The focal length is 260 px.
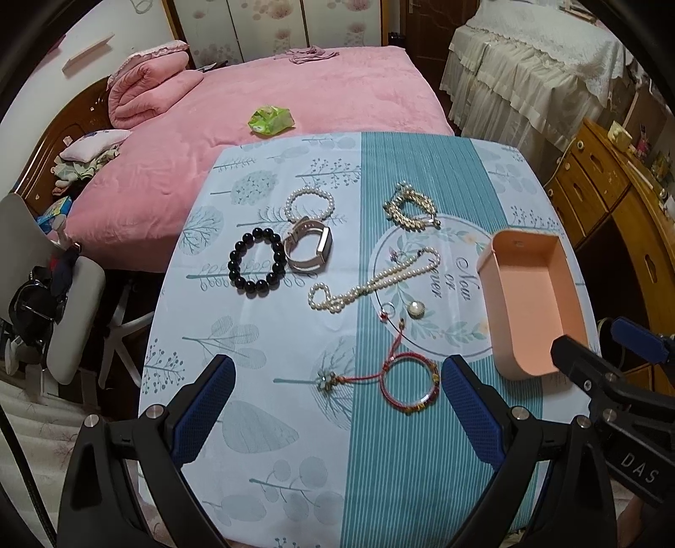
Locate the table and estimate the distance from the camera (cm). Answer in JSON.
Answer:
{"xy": [295, 485], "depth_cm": 20.8}

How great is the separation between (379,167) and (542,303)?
32.9 centimetres

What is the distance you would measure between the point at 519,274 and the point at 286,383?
32.4 centimetres

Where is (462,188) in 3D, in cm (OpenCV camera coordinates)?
(20.5, -15.9, 36.5)

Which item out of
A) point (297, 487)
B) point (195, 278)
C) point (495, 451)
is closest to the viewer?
point (495, 451)

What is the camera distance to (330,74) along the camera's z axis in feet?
3.13

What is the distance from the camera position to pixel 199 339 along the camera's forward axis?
289mm

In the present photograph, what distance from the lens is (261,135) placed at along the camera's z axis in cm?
69.1

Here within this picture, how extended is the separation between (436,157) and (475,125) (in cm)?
127.9

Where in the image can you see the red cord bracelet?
[408, 385]

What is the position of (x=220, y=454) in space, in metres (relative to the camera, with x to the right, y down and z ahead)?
(-0.129, 0.188, 0.225)

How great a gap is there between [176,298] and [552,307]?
523mm

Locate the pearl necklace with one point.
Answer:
(374, 283)

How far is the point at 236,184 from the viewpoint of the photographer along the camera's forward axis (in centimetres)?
41.3

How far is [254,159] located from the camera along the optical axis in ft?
1.45

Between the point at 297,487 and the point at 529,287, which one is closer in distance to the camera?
the point at 297,487

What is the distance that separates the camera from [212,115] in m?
0.86

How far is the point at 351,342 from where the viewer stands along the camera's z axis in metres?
0.27

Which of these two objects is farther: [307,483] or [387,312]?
[387,312]

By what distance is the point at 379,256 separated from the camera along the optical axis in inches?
12.54

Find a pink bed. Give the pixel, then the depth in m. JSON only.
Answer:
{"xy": [295, 97], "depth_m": 0.830}
